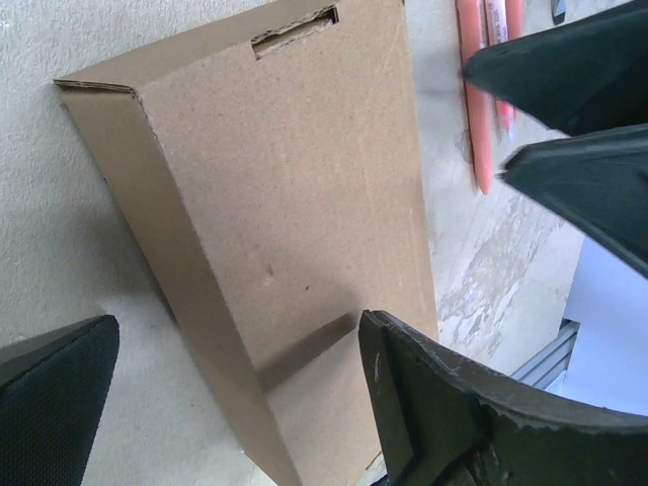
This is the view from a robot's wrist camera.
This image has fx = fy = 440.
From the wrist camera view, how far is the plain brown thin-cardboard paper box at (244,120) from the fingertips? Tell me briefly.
Measured from the fingertips, the plain brown thin-cardboard paper box at (244,120) is 7.1cm away.

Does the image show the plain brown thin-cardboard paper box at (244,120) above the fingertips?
Yes.

